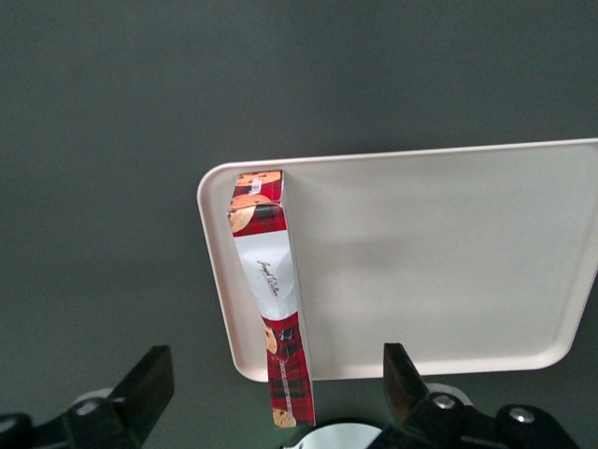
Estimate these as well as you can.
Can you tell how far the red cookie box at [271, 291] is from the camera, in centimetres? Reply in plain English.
In camera coordinates, the red cookie box at [271, 291] has a depth of 27.5 centimetres.
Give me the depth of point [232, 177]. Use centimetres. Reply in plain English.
The range from the camera to point [232, 177] is 32.1 centimetres.
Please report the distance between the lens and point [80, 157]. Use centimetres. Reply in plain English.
Point [80, 157] is at a depth of 31.6 centimetres.
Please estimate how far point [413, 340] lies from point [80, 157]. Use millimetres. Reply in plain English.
The segment joining point [413, 340] and point [80, 157] has a length of 380 millimetres.
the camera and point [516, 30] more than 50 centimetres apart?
no
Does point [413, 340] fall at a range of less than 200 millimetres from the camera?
no
